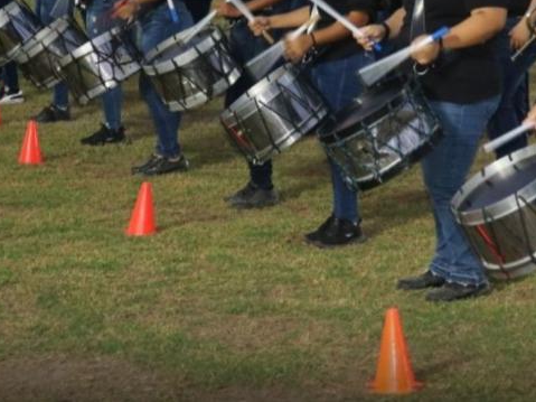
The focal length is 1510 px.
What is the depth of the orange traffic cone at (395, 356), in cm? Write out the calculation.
Edge pixels: (386, 308), (409, 394)
Actual span ≈ 33.6 cm
Apparent span = sqrt((409 - 386)^2 + (394 - 308)^2) = 89 px
Distance = focal length * actual span / apparent span = 1510 * 33.6 / 89 = 570.1 cm
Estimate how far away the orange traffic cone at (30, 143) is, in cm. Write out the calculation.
Edge pixels: (30, 120), (30, 165)
Actual span ≈ 30.5 cm
Apparent span = 165 - 120 = 45 px
Distance = focal length * actual span / apparent span = 1510 * 30.5 / 45 = 1023.4 cm
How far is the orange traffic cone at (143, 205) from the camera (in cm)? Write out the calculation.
Edge pixels: (142, 181), (142, 237)
Actual span ≈ 30.2 cm
Apparent span = 237 - 181 = 56 px
Distance = focal length * actual span / apparent span = 1510 * 30.2 / 56 = 814.3 cm
